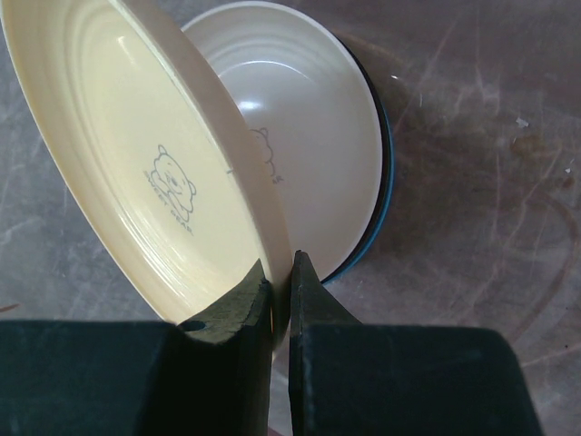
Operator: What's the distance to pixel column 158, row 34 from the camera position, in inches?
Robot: approximately 3.7 inches
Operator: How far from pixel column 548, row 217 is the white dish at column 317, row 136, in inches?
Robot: approximately 6.0 inches
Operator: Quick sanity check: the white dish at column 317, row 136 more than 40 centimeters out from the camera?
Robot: nope
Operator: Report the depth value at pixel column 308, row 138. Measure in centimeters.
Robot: approximately 23.6 centimeters
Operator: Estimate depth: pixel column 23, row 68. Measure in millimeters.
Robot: approximately 180 millimeters
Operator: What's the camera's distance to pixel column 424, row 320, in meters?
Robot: approximately 0.258 meters
